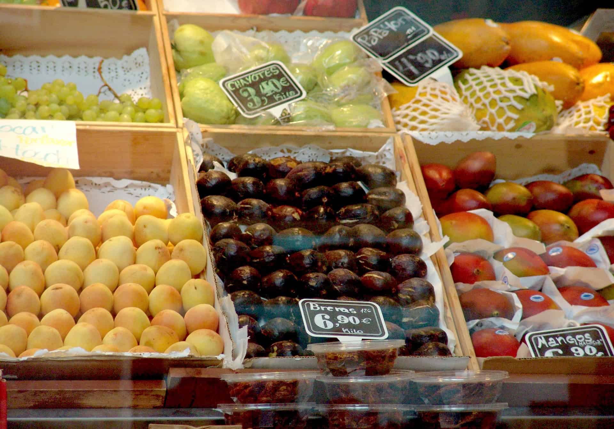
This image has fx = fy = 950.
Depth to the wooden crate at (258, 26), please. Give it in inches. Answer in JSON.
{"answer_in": 73.2}

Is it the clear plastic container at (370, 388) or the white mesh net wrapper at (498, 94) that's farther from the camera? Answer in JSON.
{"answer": "white mesh net wrapper"}

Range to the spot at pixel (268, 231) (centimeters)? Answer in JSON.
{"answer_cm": 138.9}

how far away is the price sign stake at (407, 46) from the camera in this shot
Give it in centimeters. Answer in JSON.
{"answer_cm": 175.9}

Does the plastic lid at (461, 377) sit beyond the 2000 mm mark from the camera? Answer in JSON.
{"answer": false}

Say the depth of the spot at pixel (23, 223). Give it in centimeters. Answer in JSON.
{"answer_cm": 133.1}

